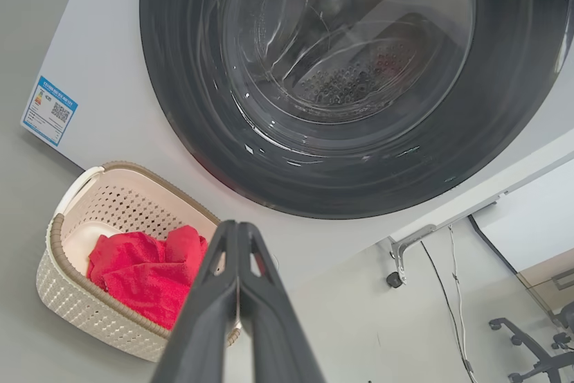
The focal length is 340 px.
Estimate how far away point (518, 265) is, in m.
3.062
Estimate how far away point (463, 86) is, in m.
0.390
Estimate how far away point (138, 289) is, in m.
0.443
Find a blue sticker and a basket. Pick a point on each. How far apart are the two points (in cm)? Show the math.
Blue sticker: at (50, 107), depth ≈ 51.2 cm
Basket: at (118, 200), depth ≈ 52.7 cm
Offset across the image ≈ 17.3 cm
Depth offset = 52.7 - 51.2 = 1.5 cm
Distance = sqrt(offset across the image^2 + depth offset^2) = sqrt(17.3^2 + 1.5^2) = 17.4 cm
